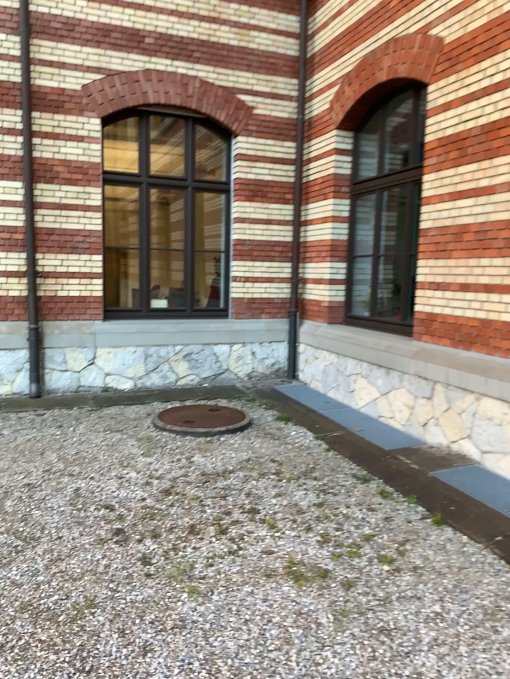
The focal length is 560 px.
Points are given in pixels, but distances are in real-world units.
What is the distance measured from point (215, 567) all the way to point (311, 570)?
0.49 m

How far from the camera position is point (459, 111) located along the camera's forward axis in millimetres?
4637

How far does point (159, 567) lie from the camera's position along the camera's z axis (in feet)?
9.39

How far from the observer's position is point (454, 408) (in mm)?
4809

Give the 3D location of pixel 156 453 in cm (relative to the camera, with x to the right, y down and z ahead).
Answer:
(-79, 99, 455)

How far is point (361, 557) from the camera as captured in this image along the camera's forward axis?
3.04 m

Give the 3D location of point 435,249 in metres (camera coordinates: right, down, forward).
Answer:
(1.61, -0.74, 4.96)

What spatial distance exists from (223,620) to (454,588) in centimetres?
117

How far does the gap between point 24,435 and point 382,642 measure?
12.1 ft

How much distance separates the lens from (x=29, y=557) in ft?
9.64

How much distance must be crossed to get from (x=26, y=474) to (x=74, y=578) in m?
1.53

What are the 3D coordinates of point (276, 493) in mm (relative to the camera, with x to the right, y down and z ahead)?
(154, 1110, 3838)

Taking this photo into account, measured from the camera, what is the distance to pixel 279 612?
2.53m

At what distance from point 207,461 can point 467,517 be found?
194 cm

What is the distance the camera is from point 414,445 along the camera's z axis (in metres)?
4.75

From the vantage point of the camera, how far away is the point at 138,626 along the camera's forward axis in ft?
7.91

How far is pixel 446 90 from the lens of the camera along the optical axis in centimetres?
474

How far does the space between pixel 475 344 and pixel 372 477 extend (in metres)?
1.42
